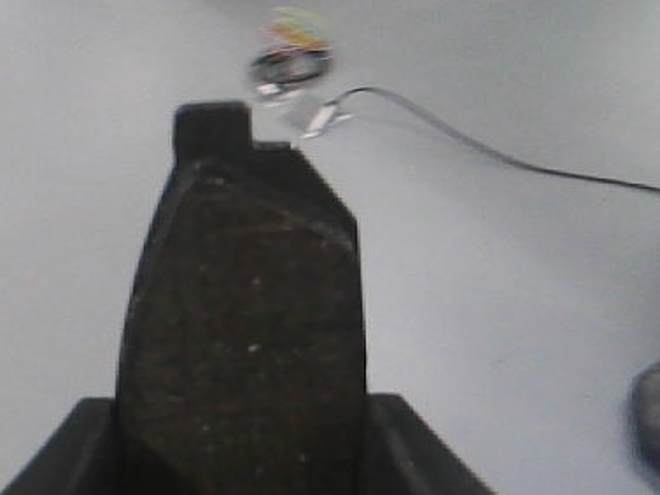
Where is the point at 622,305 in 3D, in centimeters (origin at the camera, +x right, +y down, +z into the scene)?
(46.8, 9.3, 145.7)

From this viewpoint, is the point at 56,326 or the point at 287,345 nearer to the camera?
the point at 287,345

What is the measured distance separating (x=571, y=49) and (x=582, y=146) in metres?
0.363

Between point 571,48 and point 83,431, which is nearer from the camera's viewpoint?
point 83,431

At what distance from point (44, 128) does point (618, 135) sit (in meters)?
1.214

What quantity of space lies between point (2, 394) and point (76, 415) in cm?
133.4

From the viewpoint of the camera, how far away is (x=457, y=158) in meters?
1.755

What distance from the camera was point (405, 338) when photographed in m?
1.412

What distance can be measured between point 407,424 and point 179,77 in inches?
78.28

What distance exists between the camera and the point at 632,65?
1.964 meters

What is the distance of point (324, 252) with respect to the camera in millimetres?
118

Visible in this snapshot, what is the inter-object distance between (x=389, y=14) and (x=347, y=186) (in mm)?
683

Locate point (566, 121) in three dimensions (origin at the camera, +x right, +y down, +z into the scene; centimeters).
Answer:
(48.0, -25.8, 183.0)

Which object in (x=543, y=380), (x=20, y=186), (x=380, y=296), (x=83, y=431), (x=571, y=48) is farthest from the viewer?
(x=571, y=48)

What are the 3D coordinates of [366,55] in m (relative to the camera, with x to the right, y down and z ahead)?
(0.086, -0.457, 2.062)

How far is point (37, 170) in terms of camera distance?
5.815ft

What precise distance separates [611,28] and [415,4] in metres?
0.468

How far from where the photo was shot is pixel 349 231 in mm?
120

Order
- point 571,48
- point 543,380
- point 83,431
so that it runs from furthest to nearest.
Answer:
point 571,48
point 543,380
point 83,431

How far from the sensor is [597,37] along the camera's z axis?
2059 mm

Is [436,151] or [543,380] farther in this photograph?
[436,151]

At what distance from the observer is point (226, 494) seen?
12.3 cm

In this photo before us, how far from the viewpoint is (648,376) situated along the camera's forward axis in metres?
1.283
